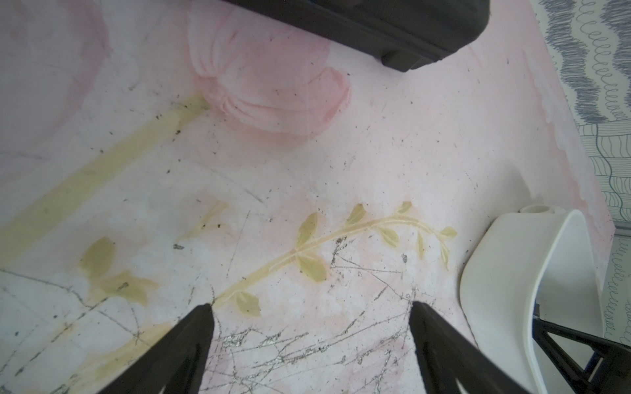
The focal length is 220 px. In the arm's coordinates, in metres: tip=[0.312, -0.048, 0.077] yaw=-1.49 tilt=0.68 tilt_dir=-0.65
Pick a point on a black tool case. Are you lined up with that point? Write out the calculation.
Black tool case: pixel (410, 33)
Spot straight below the gripper: (269, 274)
Offset right in the image ≈ 0.078 m
Offset up in the image ≈ 0.146 m
Image right, in the arm's axes = (cos(yaw), sin(yaw)) = (cos(-1.49), sin(-1.49)) = (0.081, -0.997)
Image up, in the arm's axes = (-sin(yaw), cos(yaw)) = (0.997, 0.081)
Move = offset right × image right + offset up × image up = 0.078 × (0.081, -0.997) + 0.146 × (0.997, 0.081) = (0.152, -0.066) m
Target = tip + move = (0.312, -0.048) + (0.152, -0.066) = (0.464, -0.114) m
Distance to move = √(0.152² + (-0.066)²) = 0.166 m
Lined up (within 0.02 m)? 0.166 ≥ 0.02, so no
